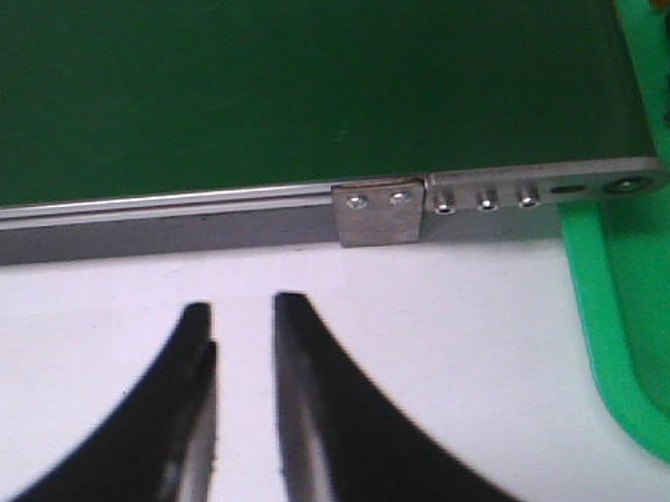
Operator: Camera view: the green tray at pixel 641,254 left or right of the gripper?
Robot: Pretty sure it's right.
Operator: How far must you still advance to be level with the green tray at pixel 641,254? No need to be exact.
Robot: The green tray at pixel 641,254 is 16 cm ahead.
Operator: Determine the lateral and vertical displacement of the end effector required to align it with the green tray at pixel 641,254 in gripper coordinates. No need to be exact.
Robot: The gripper should go 16 cm to the right and 7 cm down.
